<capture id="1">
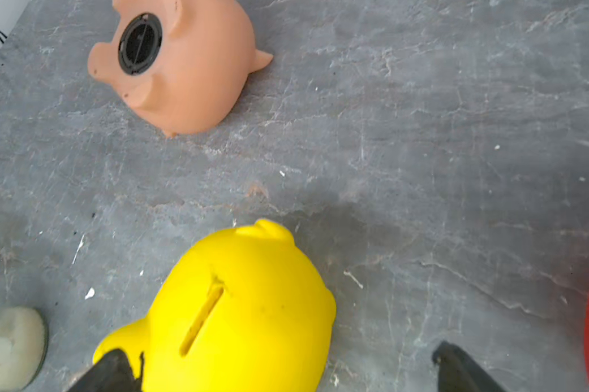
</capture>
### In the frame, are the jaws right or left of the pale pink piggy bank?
right

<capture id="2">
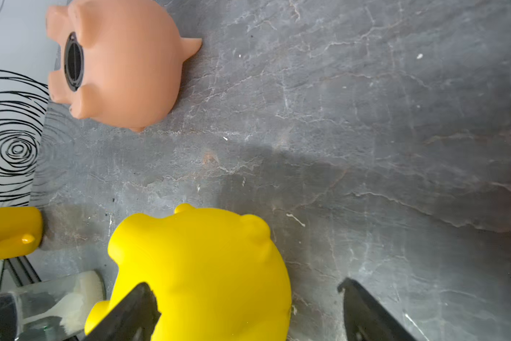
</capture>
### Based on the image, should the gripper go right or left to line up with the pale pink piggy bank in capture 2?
left

